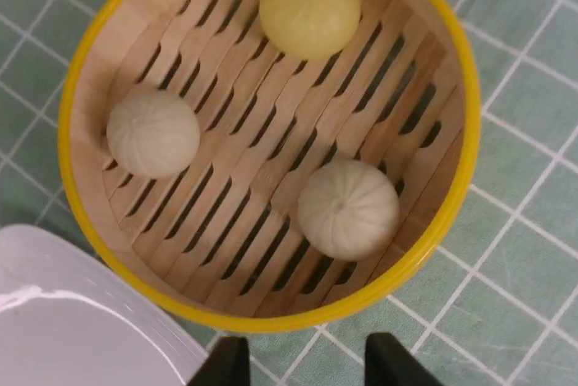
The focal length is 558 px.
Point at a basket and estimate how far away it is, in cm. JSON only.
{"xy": [455, 185], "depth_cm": 26.5}
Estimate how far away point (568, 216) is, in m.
0.31
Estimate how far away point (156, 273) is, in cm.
32.8
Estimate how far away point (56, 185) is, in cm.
38.3
